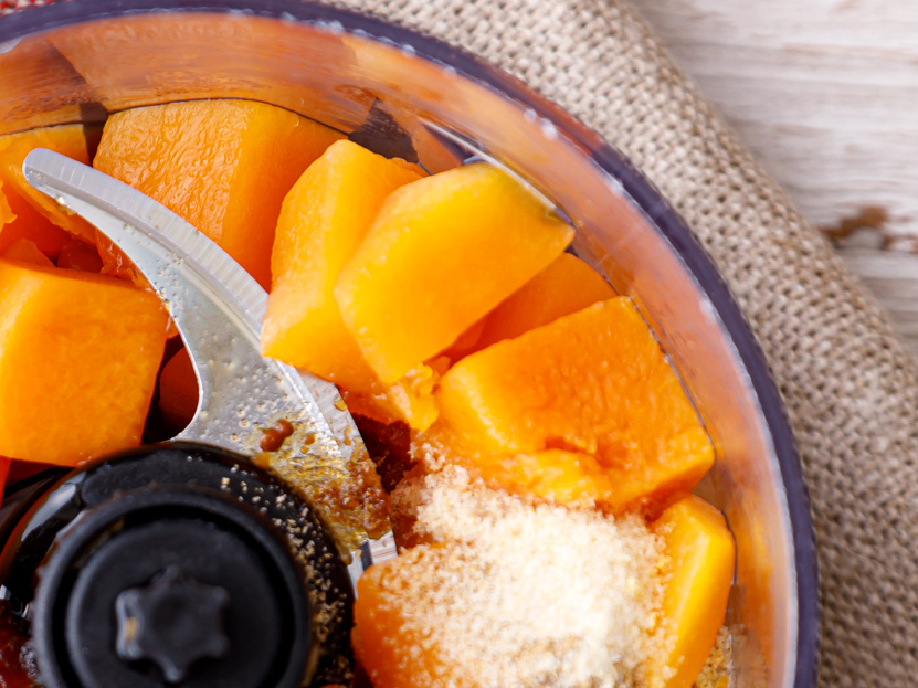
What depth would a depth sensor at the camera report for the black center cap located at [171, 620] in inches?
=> I'd say 8.6 in.
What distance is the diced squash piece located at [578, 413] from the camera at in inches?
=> About 9.4 in.
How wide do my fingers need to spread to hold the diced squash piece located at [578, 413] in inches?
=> Maybe 1.1 in.
